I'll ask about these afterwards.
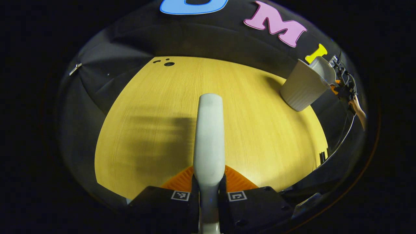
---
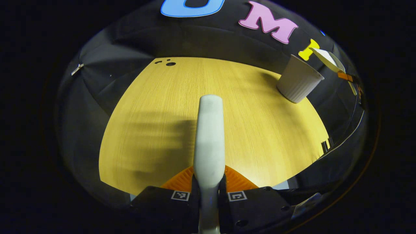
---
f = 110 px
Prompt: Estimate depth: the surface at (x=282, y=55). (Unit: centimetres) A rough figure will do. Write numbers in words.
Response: Forty centimetres

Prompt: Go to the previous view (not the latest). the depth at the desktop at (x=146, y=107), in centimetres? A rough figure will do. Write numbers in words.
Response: Twenty-seven centimetres

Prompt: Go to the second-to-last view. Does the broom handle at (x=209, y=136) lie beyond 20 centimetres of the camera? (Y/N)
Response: N

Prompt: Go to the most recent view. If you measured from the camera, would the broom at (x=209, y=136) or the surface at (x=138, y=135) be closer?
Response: The broom at (x=209, y=136)

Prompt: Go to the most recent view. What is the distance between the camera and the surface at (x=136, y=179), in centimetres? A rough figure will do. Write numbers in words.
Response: Fifteen centimetres

